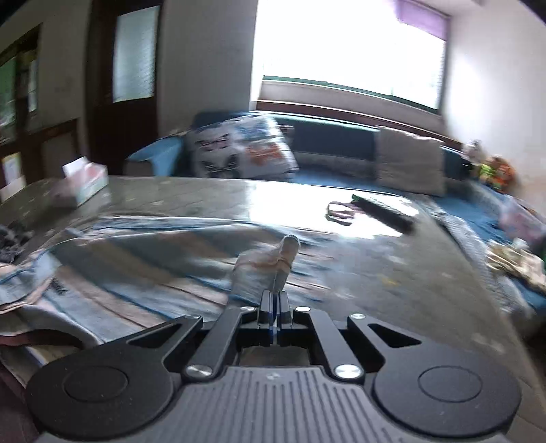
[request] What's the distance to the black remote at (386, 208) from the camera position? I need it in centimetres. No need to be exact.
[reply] Close to 49 centimetres.
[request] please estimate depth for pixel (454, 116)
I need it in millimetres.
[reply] 2017 millimetres or so.
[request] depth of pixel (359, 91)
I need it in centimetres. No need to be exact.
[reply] 227 centimetres.
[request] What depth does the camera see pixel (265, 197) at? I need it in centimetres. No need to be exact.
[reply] 52 centimetres.
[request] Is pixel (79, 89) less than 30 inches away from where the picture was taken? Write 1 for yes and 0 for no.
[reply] 0
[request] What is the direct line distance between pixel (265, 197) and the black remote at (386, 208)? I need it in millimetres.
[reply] About 253 millimetres apart.
